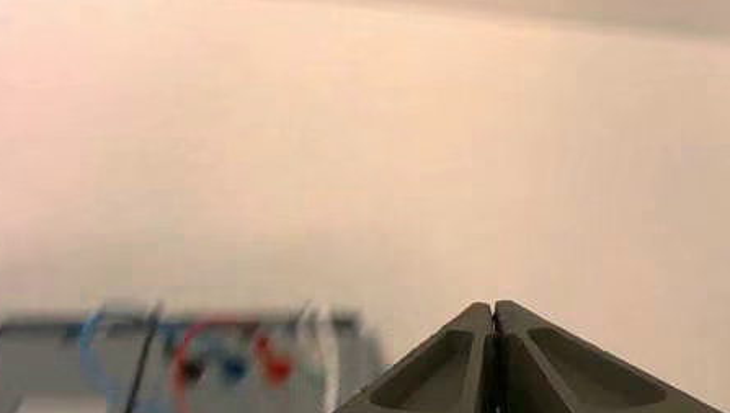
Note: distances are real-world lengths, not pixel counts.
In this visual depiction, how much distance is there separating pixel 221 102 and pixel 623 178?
1.106ft

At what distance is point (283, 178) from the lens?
0.551 m

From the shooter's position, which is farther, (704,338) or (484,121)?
(484,121)

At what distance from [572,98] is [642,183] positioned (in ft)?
0.321

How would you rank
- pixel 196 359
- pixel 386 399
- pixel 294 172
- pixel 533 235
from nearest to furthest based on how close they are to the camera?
pixel 386 399, pixel 196 359, pixel 533 235, pixel 294 172

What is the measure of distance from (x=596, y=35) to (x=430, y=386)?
554 millimetres

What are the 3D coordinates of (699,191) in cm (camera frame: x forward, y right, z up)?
(48.2, 24.5, 1.1)

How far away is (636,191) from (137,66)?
1.457ft

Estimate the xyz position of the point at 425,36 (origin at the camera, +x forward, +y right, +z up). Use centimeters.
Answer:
(61.6, 5.5, 15.1)

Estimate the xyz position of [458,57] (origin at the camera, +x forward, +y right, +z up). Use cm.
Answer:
(59.6, 8.2, 12.9)

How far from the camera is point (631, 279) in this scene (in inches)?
17.87

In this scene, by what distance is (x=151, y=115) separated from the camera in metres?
0.612

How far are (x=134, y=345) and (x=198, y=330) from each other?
3.4 centimetres

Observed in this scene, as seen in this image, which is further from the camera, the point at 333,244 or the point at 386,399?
the point at 333,244

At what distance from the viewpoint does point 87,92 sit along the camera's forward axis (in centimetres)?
63.8

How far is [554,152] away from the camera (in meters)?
0.524

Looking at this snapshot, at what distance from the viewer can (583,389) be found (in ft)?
0.299

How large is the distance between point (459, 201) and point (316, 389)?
206 millimetres

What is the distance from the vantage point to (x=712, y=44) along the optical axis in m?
0.555

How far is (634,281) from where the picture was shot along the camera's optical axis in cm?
45.3

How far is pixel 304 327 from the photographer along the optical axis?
379 millimetres

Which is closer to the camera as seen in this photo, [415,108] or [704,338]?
[704,338]

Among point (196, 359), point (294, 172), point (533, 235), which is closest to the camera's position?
point (196, 359)
